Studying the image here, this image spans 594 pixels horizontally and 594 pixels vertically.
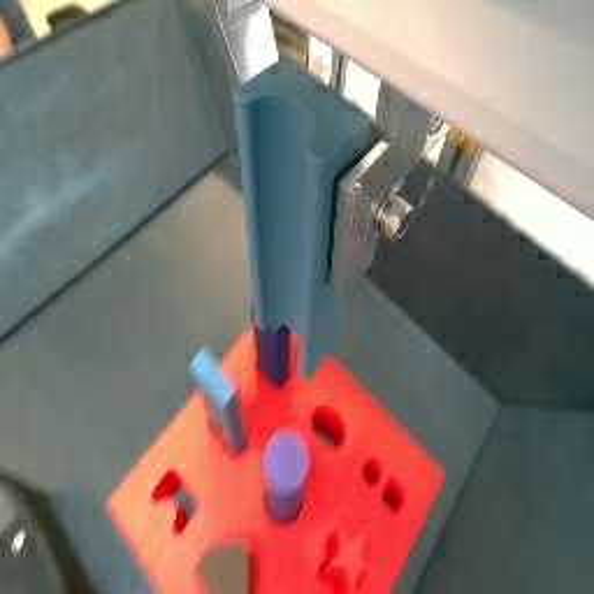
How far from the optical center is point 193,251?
52.1 cm

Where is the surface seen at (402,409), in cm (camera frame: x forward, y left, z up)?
(43.2, -13.4, -10.1)

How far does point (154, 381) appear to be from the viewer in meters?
0.438

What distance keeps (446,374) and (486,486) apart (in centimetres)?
10.6

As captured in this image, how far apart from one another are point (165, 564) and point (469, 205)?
39.4 cm

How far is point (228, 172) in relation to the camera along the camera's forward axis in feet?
1.932

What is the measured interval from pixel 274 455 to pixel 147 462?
0.162m

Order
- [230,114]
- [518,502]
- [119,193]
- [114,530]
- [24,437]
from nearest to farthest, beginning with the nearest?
[518,502] → [114,530] → [24,437] → [119,193] → [230,114]

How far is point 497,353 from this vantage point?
1.361ft

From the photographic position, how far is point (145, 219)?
1.769ft

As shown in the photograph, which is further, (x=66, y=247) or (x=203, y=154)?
(x=203, y=154)

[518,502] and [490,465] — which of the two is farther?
[490,465]

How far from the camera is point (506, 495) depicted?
359mm

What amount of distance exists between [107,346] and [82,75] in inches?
11.12

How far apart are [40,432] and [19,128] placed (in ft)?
0.942

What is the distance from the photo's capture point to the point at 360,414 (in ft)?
1.237

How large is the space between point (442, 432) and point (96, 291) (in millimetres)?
463

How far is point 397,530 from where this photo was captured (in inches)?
13.06

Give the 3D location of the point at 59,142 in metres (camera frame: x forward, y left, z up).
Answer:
(0.478, 0.308, 0.154)

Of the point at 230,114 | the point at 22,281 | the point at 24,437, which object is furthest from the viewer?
the point at 230,114

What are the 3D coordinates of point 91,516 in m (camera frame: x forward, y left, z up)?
(0.375, 0.208, -0.172)

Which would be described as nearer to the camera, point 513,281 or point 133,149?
point 513,281

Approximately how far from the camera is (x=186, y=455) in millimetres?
355
